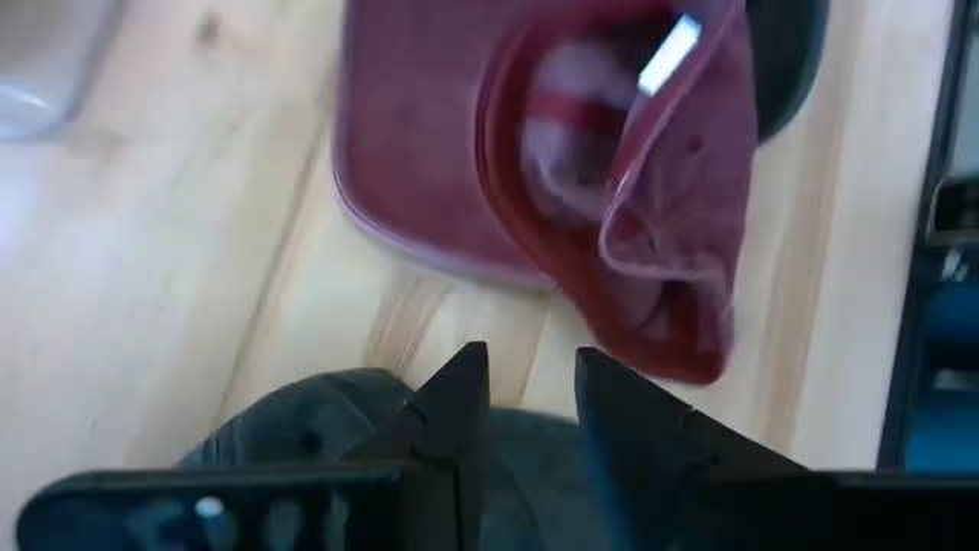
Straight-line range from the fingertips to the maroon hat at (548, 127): 17.6 cm.
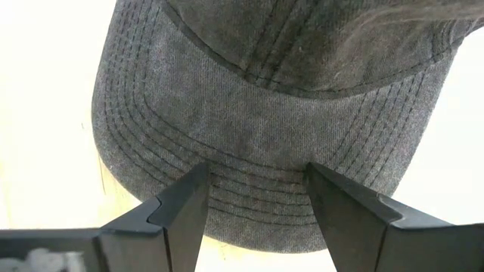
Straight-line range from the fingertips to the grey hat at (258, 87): 3.9 cm.
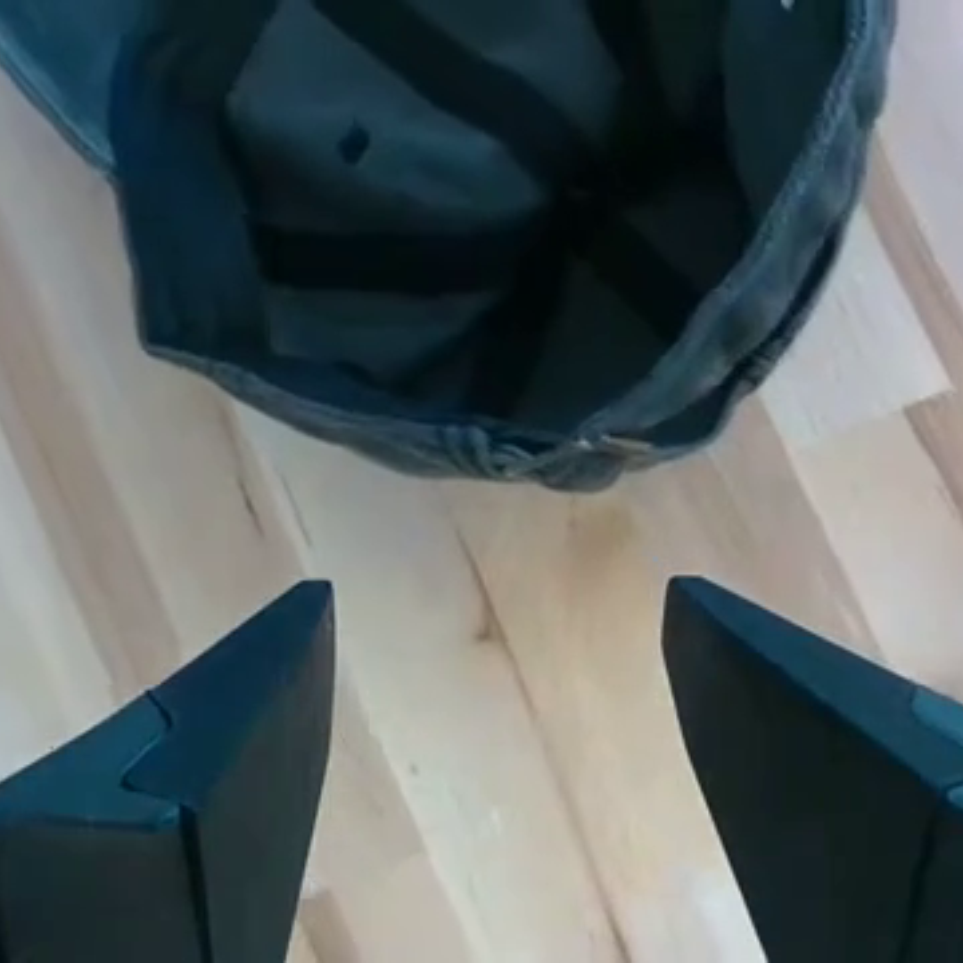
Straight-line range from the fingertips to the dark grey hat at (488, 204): 15.4 cm.
